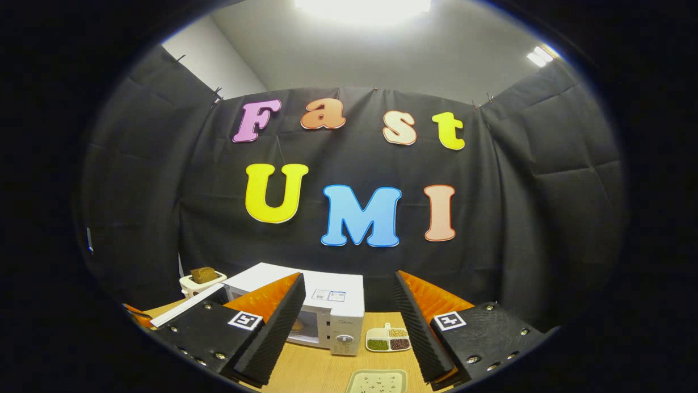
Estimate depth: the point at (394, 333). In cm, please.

Roughly 45.3cm.

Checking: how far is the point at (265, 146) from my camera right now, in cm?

Close to 81.5cm.

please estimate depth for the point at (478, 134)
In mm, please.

801mm.

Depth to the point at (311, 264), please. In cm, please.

It's about 74.6cm away.

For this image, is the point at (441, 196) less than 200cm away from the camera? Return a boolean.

true

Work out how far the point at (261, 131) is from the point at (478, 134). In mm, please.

~1225mm

